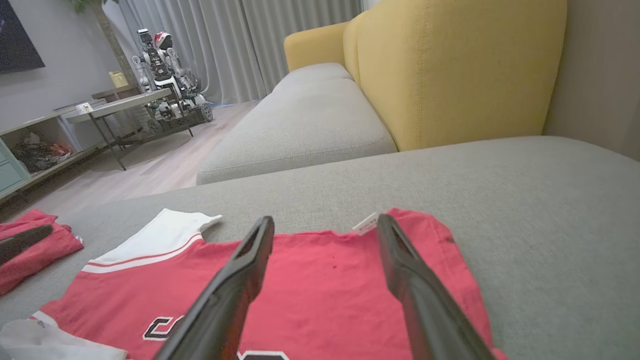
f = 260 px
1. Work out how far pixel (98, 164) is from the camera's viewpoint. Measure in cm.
Pixel (98, 164) lies at roughly 223.1 cm from the camera.
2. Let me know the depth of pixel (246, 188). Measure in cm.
Seen from the camera, pixel (246, 188) lies at a depth of 43.6 cm.
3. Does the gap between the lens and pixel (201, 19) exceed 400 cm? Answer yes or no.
No.
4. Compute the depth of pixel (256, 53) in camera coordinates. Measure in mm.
The estimated depth of pixel (256, 53) from the camera is 3199 mm.
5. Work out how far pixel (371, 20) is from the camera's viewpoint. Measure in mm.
Looking through the camera, pixel (371, 20) is about 874 mm away.
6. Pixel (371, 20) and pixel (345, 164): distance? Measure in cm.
The distance of pixel (371, 20) from pixel (345, 164) is about 68.8 cm.
